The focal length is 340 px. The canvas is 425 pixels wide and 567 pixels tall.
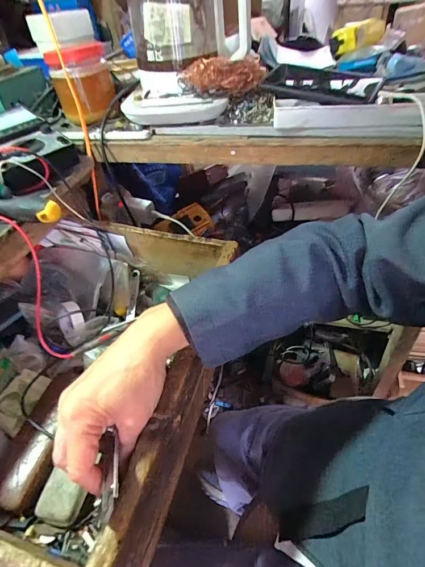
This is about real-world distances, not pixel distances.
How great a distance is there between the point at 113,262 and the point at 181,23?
462 mm

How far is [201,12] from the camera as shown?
52.9 centimetres

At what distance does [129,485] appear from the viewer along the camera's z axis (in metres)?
0.275

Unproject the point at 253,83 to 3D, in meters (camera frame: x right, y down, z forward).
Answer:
(0.061, -0.298, 0.499)

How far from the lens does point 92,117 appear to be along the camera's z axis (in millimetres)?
560

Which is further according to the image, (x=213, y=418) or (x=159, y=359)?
(x=213, y=418)

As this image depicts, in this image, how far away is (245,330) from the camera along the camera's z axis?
32.9 cm

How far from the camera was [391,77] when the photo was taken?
1.633 ft

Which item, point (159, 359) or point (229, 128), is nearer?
point (159, 359)

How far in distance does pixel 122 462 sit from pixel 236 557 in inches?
10.08

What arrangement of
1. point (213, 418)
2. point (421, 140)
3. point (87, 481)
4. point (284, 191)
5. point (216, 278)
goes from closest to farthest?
point (87, 481), point (216, 278), point (421, 140), point (284, 191), point (213, 418)

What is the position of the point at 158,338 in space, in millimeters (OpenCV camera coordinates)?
(-48, 49, 295)

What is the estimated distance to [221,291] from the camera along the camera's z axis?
31.9 cm

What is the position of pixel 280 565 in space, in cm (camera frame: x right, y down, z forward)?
(7.7, 32.1, 38.2)

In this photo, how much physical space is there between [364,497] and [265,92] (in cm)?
53.2

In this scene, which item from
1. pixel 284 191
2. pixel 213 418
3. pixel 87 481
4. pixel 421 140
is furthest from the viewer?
pixel 213 418

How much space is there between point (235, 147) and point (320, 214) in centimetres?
40.4

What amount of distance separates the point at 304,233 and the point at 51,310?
14.63 inches

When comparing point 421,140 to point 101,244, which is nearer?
point 421,140

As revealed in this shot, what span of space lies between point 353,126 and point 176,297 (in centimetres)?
33.1

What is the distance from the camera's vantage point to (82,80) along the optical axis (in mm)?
524

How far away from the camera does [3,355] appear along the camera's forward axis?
1.406 ft

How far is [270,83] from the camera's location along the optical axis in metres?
0.510
